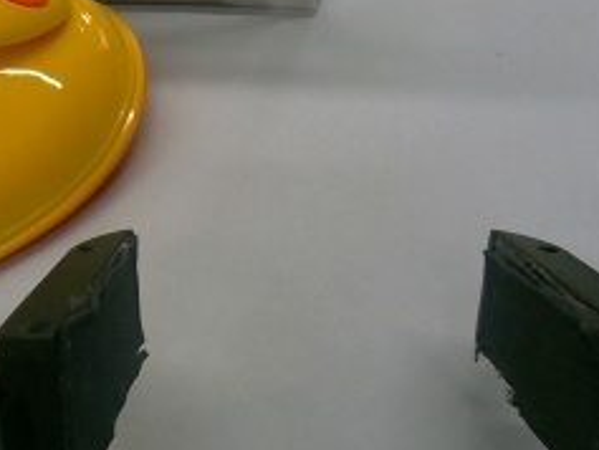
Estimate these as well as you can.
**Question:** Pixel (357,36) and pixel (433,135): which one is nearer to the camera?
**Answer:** Pixel (433,135)

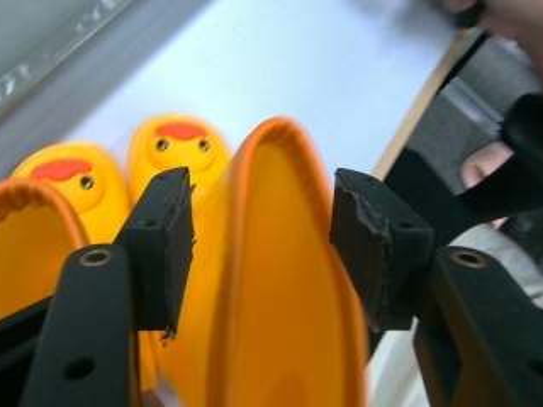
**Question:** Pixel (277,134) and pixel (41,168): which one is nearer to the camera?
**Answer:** Pixel (277,134)

